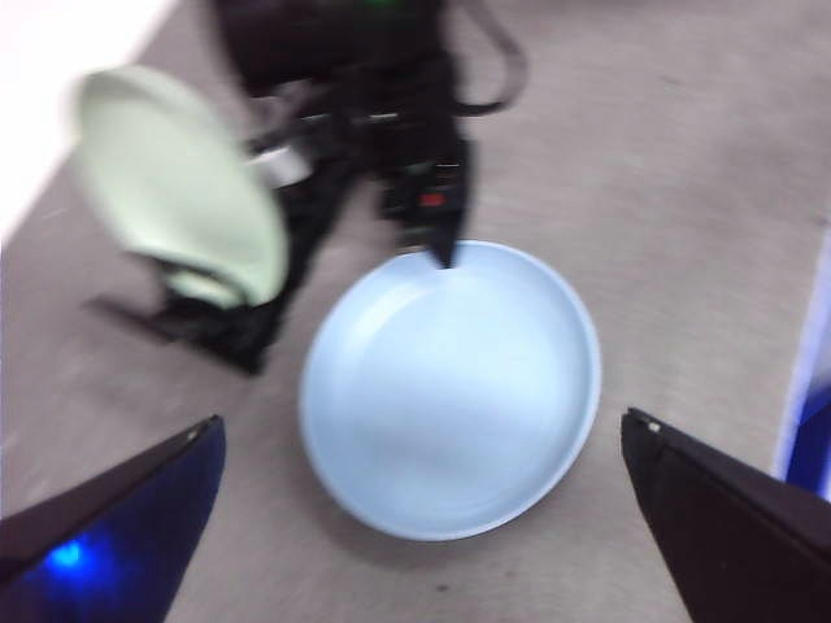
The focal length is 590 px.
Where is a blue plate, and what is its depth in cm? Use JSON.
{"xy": [451, 382], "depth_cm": 41.0}
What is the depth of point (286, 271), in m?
0.48
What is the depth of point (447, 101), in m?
0.34
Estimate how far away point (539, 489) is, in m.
0.34
